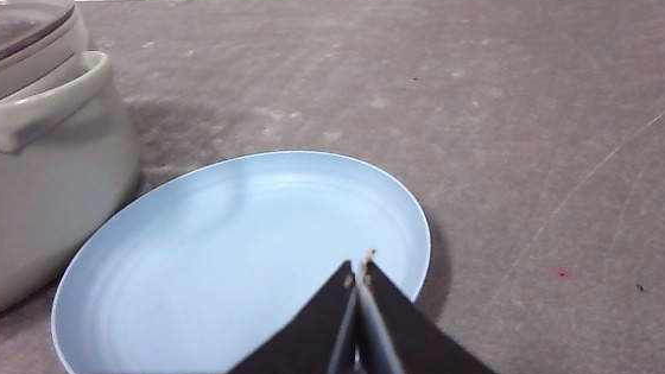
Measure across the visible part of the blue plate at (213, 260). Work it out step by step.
True size ≈ 20.0 cm
Edges: (53, 332), (410, 193)
Size in pixels = √((410 − 53)² + (332 − 193)²) = 383 px
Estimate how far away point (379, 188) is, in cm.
34.1
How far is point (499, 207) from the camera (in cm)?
33.9
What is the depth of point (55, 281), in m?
0.33
